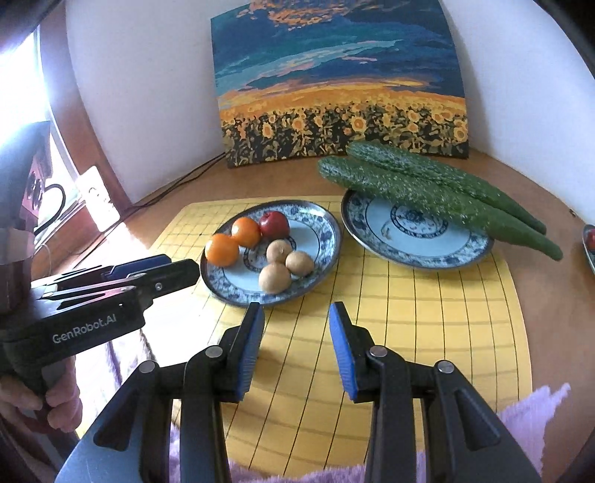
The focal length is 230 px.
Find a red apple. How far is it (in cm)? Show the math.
Pixel: (273, 225)
Opposite edges: (260, 228), (288, 223)
Apparent size = sqrt((288 - 260)^2 + (228 - 223)^2) = 28 px
Actual size ≈ 2.9 cm
Depth = focal length * actual size / apparent size = 230 * 2.9 / 28 = 23.8 cm
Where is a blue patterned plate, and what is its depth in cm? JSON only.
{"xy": [320, 238], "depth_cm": 23.3}
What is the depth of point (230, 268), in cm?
22.8
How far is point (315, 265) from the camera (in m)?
0.208
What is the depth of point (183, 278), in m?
0.138
